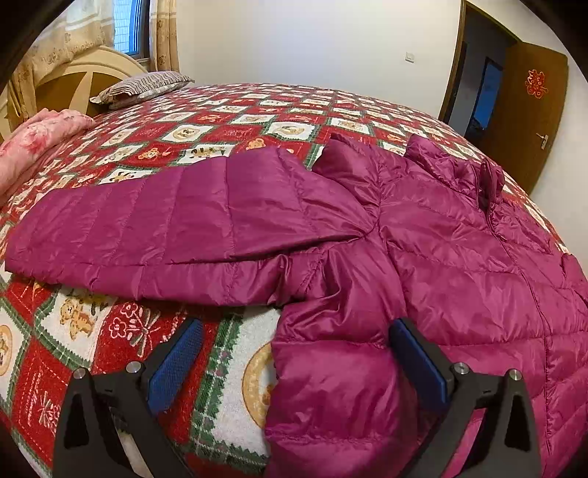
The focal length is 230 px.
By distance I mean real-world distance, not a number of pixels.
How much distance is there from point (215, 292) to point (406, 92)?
2.17 m

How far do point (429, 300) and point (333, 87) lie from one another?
199.5 centimetres

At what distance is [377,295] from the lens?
4.03 inches

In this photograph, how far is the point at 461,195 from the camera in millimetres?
208

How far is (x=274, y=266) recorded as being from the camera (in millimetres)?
113

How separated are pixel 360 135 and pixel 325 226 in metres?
0.27

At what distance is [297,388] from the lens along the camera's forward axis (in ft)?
0.24

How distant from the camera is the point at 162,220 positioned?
13.7 cm

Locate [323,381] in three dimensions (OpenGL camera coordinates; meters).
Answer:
(0.010, -0.049, -0.076)

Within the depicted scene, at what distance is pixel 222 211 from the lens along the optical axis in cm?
13.7

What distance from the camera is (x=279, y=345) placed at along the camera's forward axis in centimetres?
9.0

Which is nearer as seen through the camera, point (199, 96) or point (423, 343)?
point (423, 343)

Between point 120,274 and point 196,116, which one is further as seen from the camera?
point 196,116

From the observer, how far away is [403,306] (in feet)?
0.34

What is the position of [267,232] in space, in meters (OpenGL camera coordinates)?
(-0.016, 0.011, -0.124)

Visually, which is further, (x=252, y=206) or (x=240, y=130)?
(x=240, y=130)

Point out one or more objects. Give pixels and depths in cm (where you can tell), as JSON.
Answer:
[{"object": "pink folded quilt", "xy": [37, 136]}, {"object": "red patterned bedspread", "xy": [121, 331], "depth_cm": 8.7}, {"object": "striped pillow", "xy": [143, 86], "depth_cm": 68.7}, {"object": "magenta puffer jacket", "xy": [423, 250], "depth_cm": 13.1}]

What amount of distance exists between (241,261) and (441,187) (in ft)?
0.72
